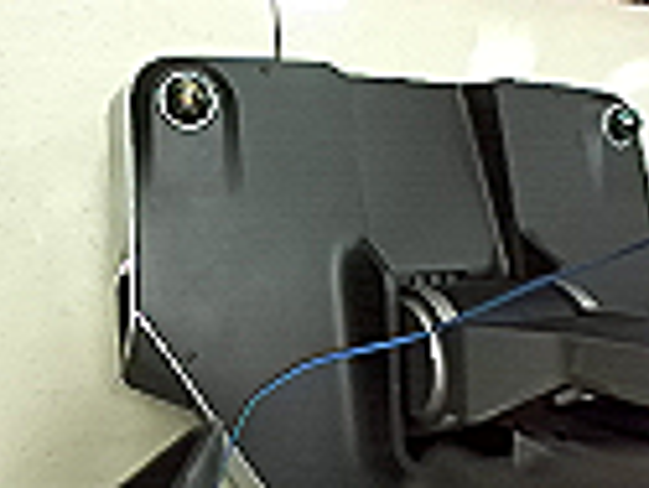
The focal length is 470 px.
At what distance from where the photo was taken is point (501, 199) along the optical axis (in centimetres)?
57.2

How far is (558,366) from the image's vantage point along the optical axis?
1.050 ft

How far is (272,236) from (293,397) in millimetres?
148

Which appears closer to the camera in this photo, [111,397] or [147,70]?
[147,70]

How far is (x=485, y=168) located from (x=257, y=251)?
314 mm

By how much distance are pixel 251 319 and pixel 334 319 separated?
79 millimetres

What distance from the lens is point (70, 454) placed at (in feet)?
2.104

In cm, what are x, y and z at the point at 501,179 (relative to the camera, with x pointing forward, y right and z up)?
(57.3, 20.7, 7.7)

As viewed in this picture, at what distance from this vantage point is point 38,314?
25.10 inches

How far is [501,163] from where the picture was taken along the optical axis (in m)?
0.574

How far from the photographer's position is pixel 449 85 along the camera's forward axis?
607 mm

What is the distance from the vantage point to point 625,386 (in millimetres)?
285

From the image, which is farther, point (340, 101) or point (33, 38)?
point (33, 38)

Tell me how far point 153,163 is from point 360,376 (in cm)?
27.3

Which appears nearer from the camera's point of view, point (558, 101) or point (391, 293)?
point (391, 293)

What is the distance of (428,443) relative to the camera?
434mm

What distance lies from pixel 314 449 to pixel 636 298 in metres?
0.464

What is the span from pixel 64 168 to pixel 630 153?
77.7 cm

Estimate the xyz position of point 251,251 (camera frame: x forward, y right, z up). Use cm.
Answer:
(43.7, -6.8, -0.7)

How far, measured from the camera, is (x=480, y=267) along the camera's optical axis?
1.831ft

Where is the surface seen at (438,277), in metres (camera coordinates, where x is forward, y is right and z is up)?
(0.529, 0.125, -0.037)
